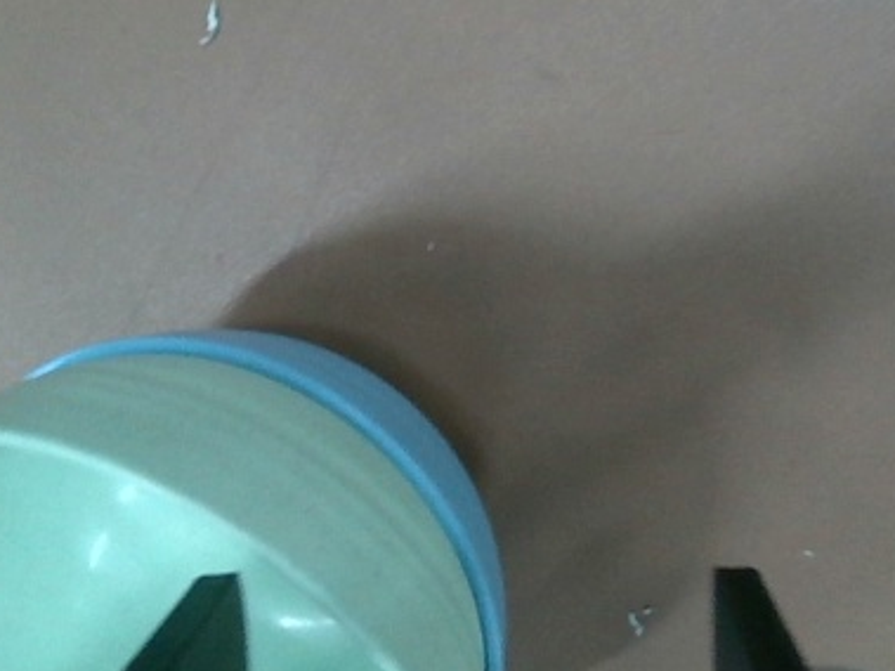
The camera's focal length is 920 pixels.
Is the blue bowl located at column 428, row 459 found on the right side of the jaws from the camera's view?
No

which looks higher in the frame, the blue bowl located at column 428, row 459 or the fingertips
The blue bowl located at column 428, row 459

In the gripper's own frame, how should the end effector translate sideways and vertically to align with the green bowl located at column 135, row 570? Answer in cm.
Left by 8.7 cm / down by 2.1 cm

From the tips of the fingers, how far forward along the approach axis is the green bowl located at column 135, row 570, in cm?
5.5 cm

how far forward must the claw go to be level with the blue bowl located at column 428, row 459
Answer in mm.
18 mm

